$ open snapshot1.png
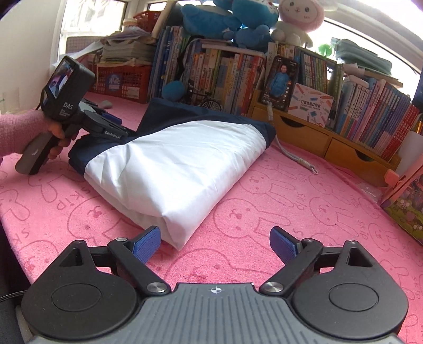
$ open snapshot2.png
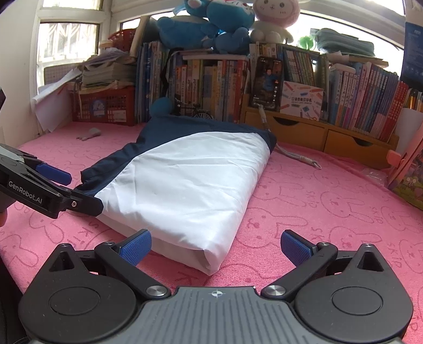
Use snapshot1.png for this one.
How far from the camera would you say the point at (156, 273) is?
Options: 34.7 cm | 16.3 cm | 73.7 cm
16.3 cm
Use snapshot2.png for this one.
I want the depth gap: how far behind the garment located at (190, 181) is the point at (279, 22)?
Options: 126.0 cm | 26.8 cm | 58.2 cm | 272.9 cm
26.8 cm
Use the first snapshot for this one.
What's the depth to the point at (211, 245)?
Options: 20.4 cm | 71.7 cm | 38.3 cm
20.4 cm
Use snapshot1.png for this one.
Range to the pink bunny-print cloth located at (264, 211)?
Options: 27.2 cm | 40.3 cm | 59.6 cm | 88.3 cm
27.2 cm
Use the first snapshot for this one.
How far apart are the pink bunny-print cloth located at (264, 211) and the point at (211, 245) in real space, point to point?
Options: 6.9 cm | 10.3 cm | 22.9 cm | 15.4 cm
10.3 cm
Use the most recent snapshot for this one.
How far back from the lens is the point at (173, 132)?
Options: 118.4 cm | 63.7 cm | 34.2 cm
34.2 cm
